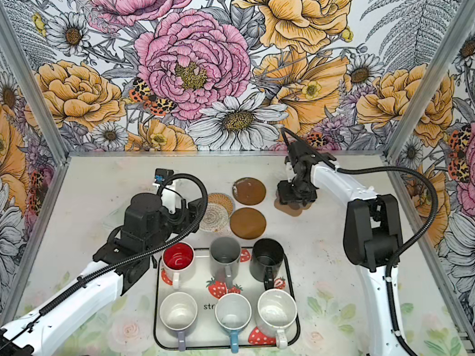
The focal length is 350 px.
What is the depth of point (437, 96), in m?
1.04
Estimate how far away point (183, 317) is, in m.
0.87
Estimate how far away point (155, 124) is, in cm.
119.1
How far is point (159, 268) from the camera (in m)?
0.94
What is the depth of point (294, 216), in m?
1.08
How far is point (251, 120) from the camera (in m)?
1.19
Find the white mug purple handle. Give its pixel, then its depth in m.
(178, 311), 0.866 m
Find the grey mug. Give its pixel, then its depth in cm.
(224, 253), 91.0 cm
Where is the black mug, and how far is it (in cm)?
(267, 257), 94.8 cm
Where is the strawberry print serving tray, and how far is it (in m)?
(205, 312), 0.878 m
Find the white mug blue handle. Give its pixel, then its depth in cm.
(233, 313), 86.5 cm
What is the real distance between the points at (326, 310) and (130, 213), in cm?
57.9
